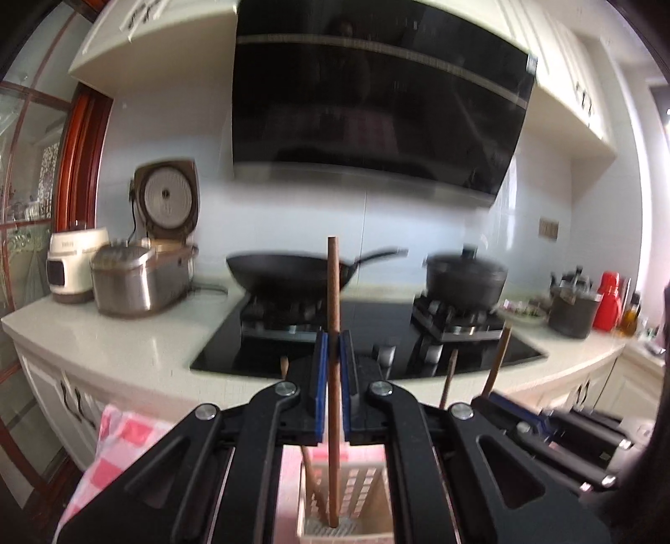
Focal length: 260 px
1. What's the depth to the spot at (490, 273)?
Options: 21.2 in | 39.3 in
21.2 in
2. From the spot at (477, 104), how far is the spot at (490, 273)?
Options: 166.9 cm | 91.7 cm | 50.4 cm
50.4 cm
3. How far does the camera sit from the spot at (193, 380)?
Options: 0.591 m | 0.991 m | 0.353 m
0.353 m
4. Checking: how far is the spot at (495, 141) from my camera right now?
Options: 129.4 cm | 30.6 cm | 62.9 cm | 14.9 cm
62.9 cm
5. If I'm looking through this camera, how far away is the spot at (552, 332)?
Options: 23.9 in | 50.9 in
23.9 in
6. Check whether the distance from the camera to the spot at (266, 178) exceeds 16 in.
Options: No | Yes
Yes
